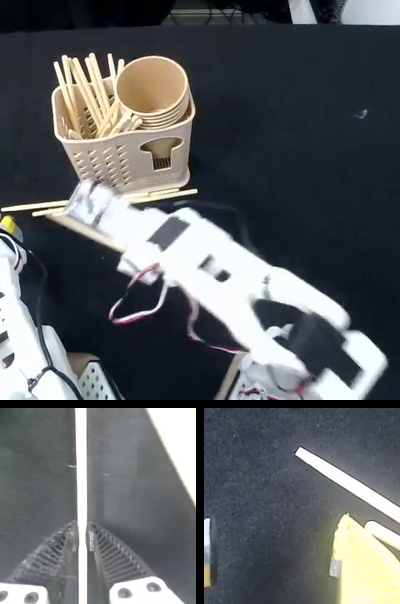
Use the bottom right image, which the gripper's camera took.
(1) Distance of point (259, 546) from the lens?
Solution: 17 cm
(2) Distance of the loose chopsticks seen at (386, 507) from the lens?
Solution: 19 cm
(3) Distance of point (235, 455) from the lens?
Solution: 18 cm
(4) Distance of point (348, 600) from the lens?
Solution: 10 cm
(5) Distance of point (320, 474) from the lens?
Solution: 18 cm
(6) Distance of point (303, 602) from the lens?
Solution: 17 cm
